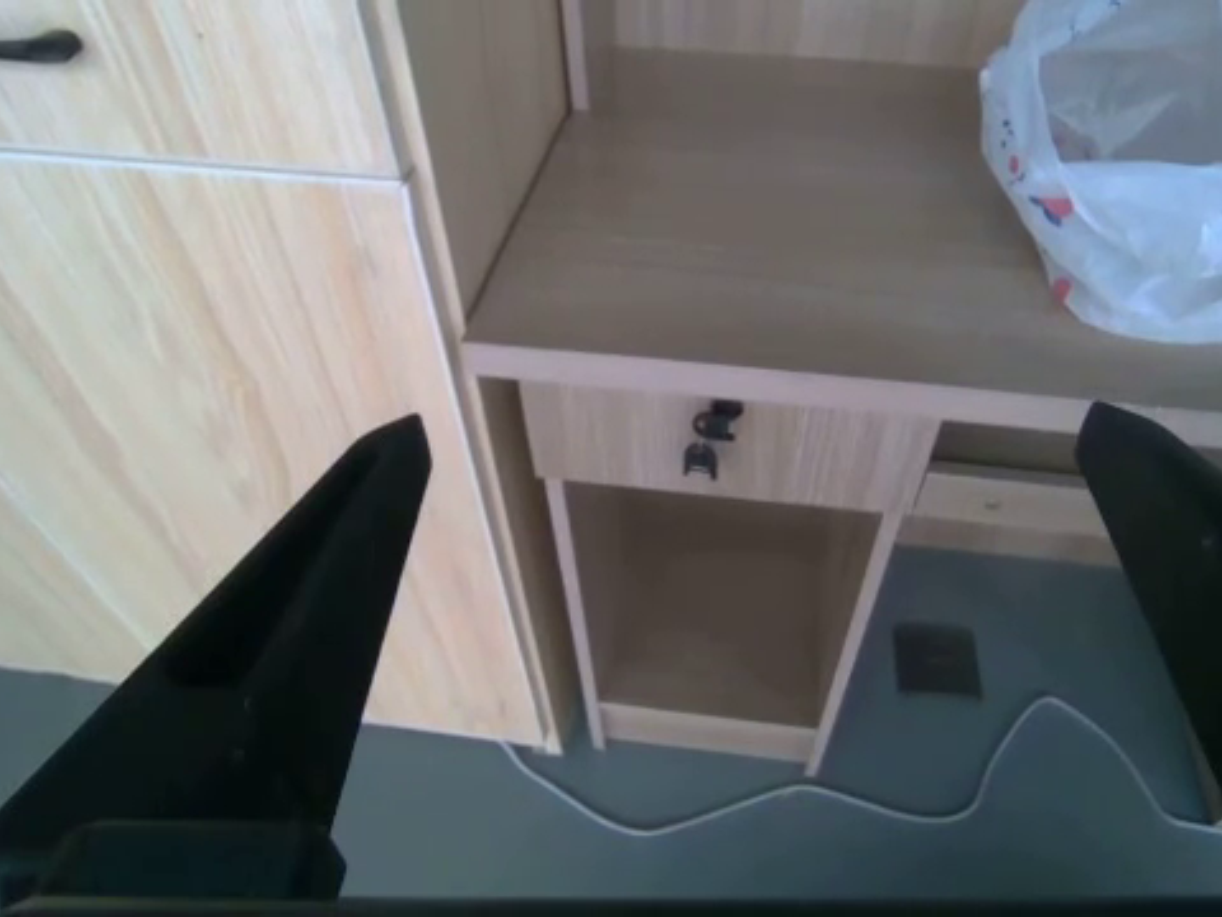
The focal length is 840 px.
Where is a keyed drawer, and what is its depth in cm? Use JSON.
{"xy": [810, 457], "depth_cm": 58.2}
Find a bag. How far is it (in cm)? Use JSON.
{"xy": [1177, 131], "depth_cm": 60.3}
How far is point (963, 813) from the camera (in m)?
0.99
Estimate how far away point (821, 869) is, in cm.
95.0
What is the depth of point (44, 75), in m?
0.43
